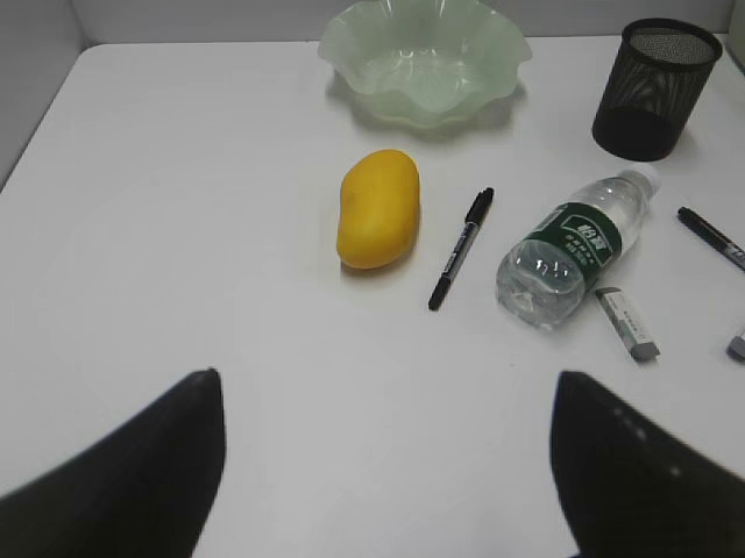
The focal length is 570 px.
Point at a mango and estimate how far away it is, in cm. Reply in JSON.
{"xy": [378, 217], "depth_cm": 42.4}
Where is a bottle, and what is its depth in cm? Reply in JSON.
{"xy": [547, 273], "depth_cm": 39.1}
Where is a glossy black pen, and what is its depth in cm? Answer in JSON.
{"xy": [477, 212], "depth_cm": 48.1}
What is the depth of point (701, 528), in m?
0.068
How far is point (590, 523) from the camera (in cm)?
10.1
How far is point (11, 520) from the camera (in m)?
0.068
